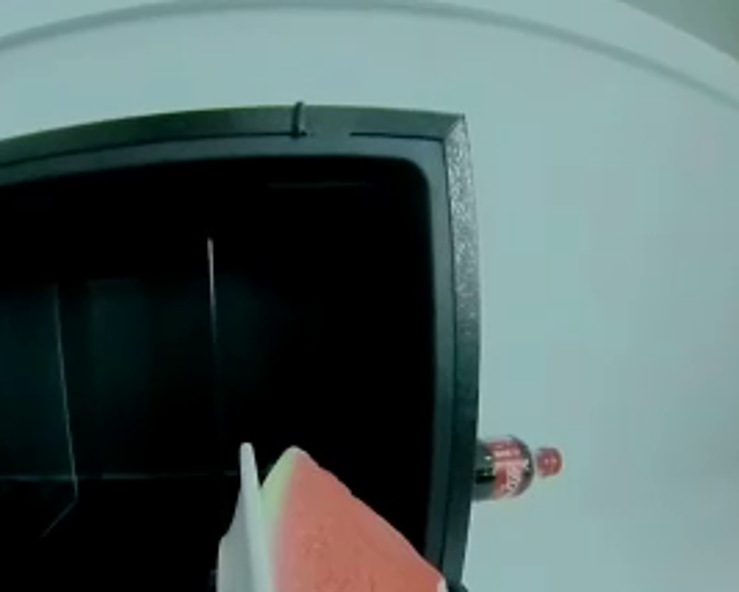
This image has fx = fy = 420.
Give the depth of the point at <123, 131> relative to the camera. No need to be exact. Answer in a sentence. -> Measured from the camera, the point at <123, 131> is 243 millimeters away.
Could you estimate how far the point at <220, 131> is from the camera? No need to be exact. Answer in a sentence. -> From the look of it, the point at <220, 131> is 262 millimeters from the camera.
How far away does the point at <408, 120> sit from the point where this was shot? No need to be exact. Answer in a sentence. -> The camera is separated from the point at <408, 120> by 299 millimeters.
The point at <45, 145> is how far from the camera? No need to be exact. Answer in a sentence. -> The camera sees the point at <45, 145> at a depth of 227 millimeters.
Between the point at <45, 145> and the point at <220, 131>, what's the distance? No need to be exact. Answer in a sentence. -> The estimated distance from the point at <220, 131> to the point at <45, 145> is 120 millimeters.
